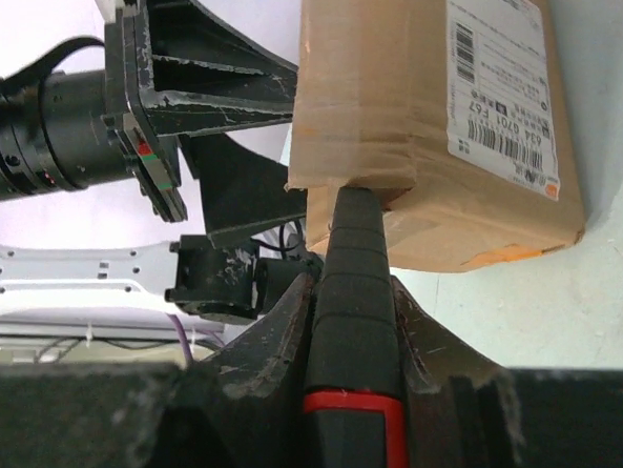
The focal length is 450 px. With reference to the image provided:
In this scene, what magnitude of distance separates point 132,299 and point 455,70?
1.169 feet

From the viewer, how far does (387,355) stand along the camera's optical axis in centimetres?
9.0

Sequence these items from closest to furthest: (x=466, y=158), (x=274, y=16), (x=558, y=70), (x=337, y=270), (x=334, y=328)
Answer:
(x=334, y=328) → (x=337, y=270) → (x=466, y=158) → (x=558, y=70) → (x=274, y=16)

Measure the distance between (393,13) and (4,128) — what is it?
181 mm

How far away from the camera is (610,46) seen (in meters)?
0.229

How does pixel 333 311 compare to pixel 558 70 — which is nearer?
pixel 333 311

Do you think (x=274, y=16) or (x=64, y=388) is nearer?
(x=64, y=388)

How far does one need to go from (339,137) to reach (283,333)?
0.101 metres

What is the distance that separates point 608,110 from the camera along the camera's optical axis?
0.740 feet

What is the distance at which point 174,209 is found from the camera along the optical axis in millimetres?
243

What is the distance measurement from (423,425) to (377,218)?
0.093 meters

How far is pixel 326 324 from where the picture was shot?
3.85 inches

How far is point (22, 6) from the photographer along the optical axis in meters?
0.591

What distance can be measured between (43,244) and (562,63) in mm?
730

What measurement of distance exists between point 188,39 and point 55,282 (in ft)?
1.018

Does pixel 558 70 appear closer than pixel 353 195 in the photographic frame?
No

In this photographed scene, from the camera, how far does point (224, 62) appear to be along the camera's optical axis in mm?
202

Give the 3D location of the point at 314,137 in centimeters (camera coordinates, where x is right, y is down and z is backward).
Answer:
(0.2, -3.8, -17.6)

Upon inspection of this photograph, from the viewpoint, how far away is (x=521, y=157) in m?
0.212

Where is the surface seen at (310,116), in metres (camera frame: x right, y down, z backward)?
(0.000, -0.047, -0.180)

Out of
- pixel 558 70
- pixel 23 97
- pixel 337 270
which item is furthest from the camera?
pixel 558 70

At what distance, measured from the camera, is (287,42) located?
703 mm

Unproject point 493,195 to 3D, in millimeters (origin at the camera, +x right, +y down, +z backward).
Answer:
(82, -17, -196)
